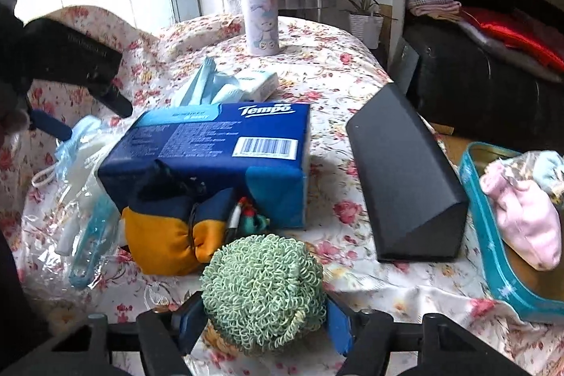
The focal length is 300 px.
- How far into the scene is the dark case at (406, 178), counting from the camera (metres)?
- I'd say 0.18 metres.
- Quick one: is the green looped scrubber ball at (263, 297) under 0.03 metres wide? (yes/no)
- no
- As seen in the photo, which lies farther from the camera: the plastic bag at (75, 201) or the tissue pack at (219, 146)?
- That's the plastic bag.
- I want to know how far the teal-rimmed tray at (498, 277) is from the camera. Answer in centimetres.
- Maybe 16 centimetres.
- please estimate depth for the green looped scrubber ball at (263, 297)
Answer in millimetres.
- 112 millimetres from the camera.
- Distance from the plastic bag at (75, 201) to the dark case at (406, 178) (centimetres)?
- I'd say 26 centimetres.
